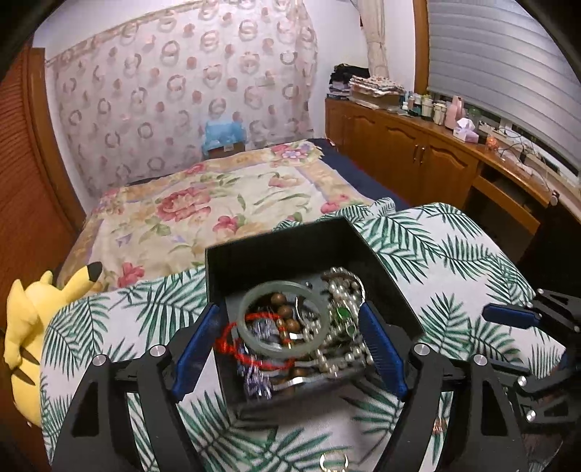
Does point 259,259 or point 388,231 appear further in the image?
point 388,231

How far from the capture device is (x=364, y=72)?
4.658 feet

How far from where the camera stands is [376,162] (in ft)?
4.981

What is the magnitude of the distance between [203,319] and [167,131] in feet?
6.369

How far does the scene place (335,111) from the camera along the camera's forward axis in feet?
5.662

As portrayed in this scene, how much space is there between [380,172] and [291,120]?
3.000ft

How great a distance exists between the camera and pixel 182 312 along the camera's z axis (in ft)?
0.644

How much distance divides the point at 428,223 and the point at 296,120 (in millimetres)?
1877

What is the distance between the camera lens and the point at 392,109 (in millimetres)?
1251

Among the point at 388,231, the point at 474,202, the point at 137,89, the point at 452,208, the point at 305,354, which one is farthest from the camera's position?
the point at 137,89

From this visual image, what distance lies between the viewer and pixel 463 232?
26.2cm

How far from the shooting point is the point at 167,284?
0.722 feet

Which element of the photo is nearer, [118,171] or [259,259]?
[259,259]

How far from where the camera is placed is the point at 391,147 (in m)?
1.303

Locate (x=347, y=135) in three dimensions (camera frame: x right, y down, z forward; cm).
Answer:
(49.3, -96.8, 171.5)

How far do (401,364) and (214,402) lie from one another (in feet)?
0.478

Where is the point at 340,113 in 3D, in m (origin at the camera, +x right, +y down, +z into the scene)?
(0.437, -1.171, 1.677)

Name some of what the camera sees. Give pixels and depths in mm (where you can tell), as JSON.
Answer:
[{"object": "floral cover", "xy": [218, 203], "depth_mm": 863}, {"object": "black open box", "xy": [290, 247], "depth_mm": 198}, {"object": "yellow plush toy", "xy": [25, 320]}, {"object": "palm-leaf cloth", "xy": [454, 261], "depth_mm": 224}, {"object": "pale green bangle", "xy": [283, 320]}]
